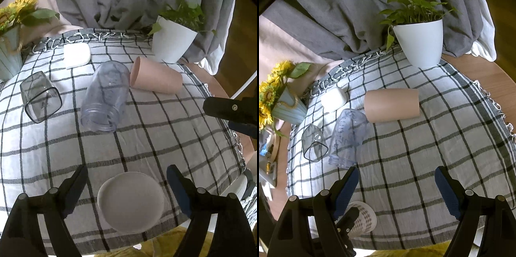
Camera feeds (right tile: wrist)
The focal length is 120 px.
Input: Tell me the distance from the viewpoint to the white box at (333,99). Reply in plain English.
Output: That's 32.3 cm.
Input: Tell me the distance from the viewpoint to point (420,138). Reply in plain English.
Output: That's 23.2 cm.
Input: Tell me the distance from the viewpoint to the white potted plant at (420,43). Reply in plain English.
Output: That's 24.6 cm.
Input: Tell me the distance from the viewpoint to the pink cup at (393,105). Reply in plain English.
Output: That's 22.5 cm.
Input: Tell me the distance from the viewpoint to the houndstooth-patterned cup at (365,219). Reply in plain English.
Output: That's 16.3 cm.
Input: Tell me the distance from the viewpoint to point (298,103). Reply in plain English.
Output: That's 39.7 cm.
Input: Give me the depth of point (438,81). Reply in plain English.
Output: Roughly 28.3 cm from the viewpoint.
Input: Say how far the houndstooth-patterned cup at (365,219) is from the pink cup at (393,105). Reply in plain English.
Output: 21.3 cm or so.
